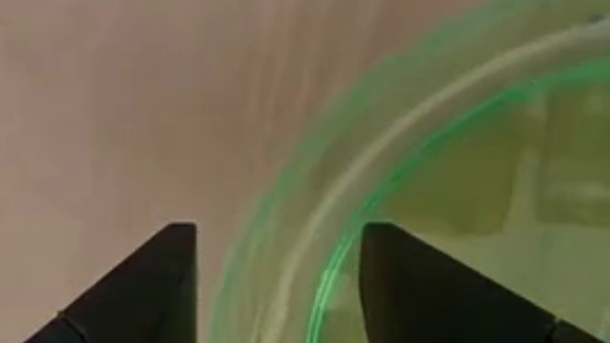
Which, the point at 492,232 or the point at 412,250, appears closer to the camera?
the point at 412,250

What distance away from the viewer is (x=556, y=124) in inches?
5.05

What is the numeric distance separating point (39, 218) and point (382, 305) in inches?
2.75

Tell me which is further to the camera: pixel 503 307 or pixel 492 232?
pixel 492 232

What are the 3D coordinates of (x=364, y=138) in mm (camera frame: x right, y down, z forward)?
(10, -6, 130)

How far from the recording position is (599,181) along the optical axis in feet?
0.43

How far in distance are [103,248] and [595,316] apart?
0.292ft

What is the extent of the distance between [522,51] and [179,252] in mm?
67

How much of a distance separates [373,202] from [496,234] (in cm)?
2.2

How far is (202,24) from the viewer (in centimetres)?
12.5

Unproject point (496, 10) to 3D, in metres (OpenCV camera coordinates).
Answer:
(0.031, -0.026, 0.123)

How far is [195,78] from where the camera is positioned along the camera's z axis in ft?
0.42

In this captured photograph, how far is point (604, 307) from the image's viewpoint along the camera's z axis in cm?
13.7

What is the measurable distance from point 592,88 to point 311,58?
0.150ft

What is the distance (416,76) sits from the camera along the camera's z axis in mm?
126

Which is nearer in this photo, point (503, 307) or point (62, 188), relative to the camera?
point (503, 307)

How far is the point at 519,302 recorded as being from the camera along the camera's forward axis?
0.08 m

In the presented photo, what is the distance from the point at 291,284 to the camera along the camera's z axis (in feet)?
0.45

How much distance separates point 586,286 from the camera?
5.37 inches

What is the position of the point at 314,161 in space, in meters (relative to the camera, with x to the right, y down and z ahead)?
(0.001, -0.002, 0.131)
